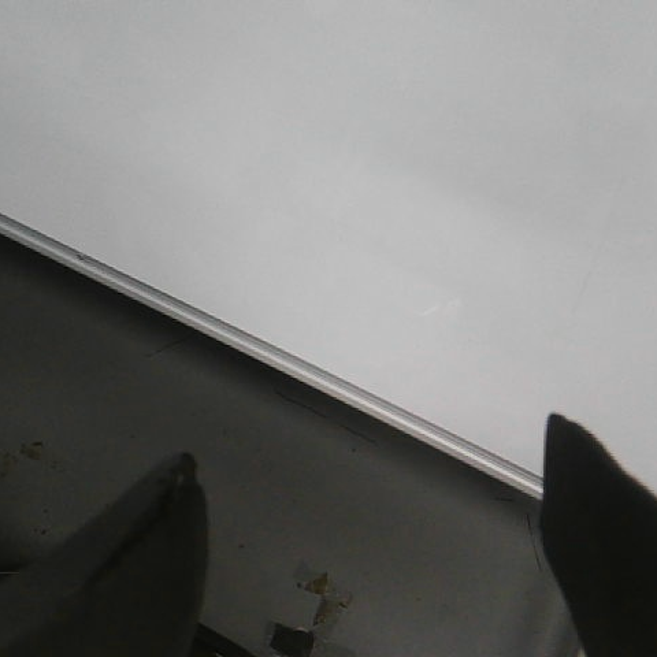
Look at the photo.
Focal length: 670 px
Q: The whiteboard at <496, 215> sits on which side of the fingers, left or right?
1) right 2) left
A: 1) right
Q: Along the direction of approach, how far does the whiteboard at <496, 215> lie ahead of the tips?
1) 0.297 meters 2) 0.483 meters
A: 1) 0.297 meters
